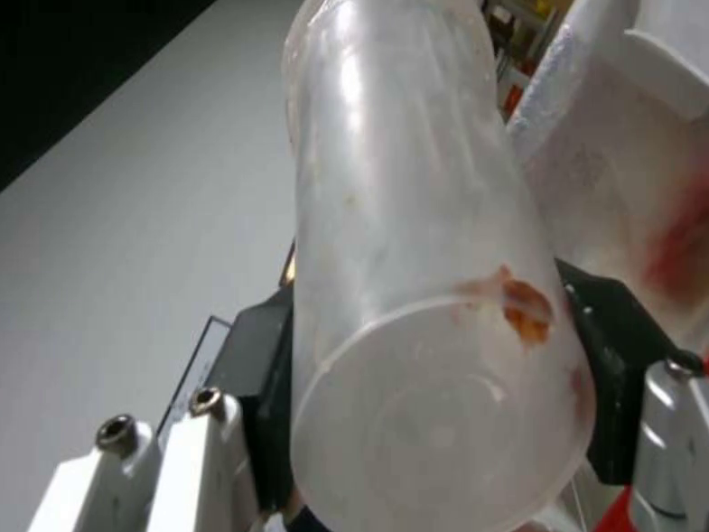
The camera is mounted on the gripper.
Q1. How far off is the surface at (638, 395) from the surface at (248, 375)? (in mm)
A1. 76 millimetres.

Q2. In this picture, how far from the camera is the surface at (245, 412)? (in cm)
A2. 8.8 centimetres.

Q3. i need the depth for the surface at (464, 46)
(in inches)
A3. 5.0 inches.

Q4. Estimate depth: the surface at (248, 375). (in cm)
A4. 9.2 centimetres.

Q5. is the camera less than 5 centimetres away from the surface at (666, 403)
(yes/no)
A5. No.

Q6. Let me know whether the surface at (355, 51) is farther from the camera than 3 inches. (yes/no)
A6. Yes.

